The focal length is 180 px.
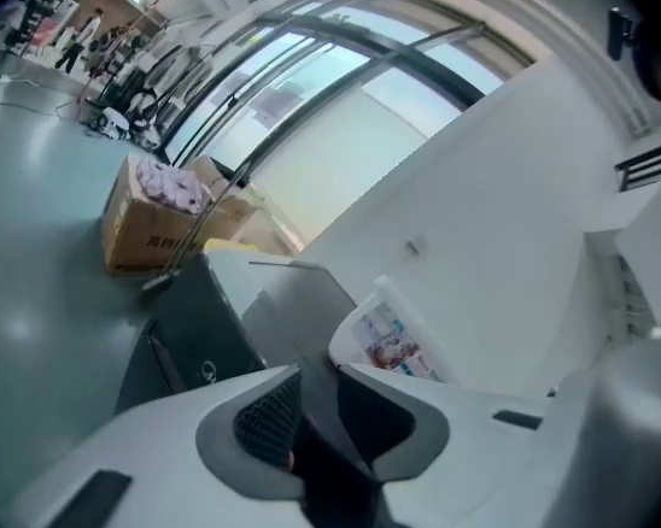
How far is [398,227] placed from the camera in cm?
89.0

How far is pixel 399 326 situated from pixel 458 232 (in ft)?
3.068

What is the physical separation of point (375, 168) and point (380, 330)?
51.87 inches

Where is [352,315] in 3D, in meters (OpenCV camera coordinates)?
(0.023, 0.051, 0.176)

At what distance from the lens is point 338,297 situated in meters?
0.429

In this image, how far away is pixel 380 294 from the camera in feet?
0.560

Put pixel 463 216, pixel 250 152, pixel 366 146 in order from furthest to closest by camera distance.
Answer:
pixel 250 152 > pixel 366 146 > pixel 463 216

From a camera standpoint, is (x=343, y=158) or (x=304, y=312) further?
(x=343, y=158)

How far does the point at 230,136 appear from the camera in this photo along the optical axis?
1422 mm

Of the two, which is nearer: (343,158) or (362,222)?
(362,222)

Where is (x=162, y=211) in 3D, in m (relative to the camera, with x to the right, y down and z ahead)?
(-0.728, -0.246, 0.601)

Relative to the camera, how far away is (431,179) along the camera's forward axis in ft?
2.828

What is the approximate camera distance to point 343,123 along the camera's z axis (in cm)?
127.4

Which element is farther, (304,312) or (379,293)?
(304,312)

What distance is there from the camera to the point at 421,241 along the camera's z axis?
872 mm

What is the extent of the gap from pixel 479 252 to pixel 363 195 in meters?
0.673

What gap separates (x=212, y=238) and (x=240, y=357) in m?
1.089

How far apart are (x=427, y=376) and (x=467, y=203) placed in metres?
1.033

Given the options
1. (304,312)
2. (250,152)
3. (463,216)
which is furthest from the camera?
(250,152)

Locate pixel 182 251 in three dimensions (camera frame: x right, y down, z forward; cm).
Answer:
(-64.9, -6.6, 66.1)

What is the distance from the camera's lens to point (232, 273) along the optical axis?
0.148m

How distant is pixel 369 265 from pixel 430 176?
57.3cm

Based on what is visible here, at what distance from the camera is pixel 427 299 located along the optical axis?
859mm
